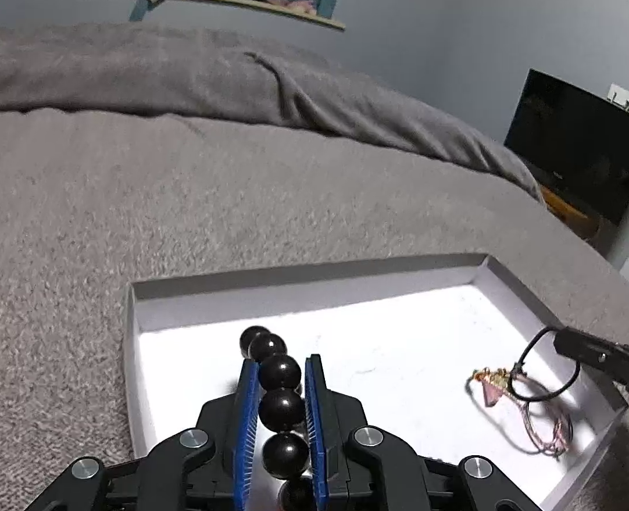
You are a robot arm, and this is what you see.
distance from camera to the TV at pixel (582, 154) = 115.2 centimeters.
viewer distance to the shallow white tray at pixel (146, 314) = 17.5 centimeters.
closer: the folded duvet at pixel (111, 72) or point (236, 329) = Point (236, 329).
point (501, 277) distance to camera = 29.1 centimeters.
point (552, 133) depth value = 128.3 centimeters.
